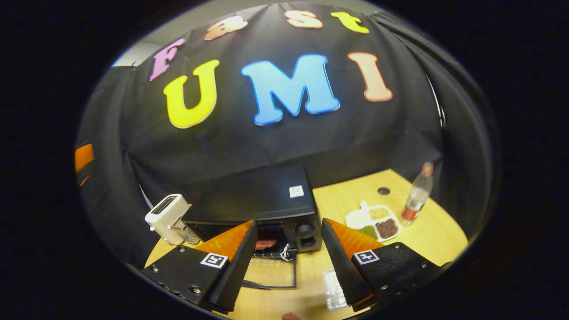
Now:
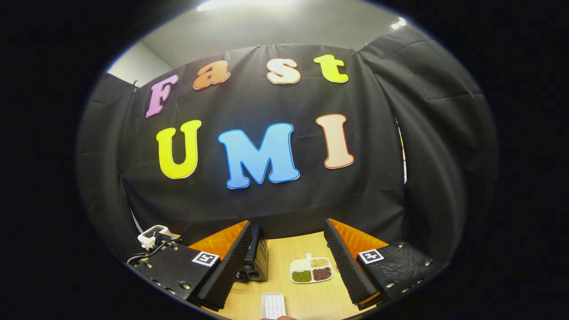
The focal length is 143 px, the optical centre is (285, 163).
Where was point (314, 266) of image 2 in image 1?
[375, 218]
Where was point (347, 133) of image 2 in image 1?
[381, 70]
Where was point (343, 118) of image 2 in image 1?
[374, 57]
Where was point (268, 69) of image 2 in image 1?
[287, 17]
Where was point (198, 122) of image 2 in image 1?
[215, 62]
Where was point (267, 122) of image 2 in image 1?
[297, 54]
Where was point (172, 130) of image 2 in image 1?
[183, 77]
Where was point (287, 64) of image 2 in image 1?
[306, 14]
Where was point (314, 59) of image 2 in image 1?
[332, 14]
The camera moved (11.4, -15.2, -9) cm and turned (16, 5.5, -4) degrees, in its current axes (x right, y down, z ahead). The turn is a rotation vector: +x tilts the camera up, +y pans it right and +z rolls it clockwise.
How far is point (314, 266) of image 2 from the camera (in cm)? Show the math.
Same point in image 1: (375, 218)
Lens distortion: too large to triangulate
Depth by eye: about 39.9 cm
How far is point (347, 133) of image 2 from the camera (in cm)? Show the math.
Same point in image 1: (381, 70)
Lens distortion: too large to triangulate
Depth by eye: about 66.6 cm
